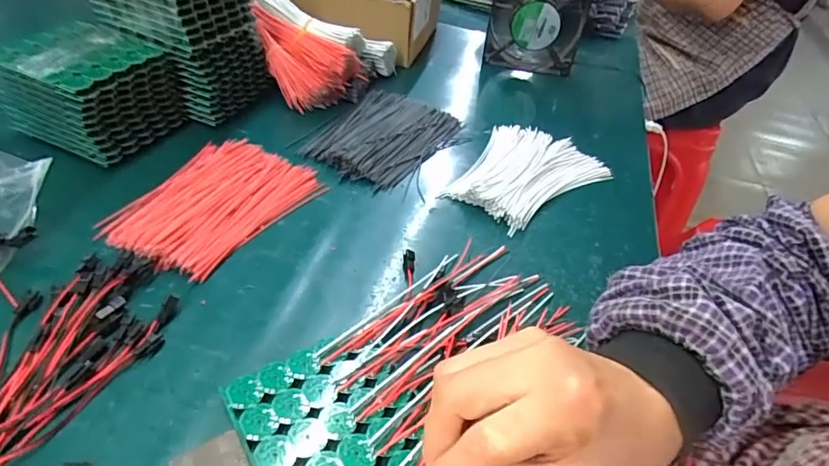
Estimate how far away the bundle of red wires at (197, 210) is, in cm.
41.0
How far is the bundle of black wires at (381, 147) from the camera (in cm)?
50.9
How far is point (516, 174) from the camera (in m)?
0.462
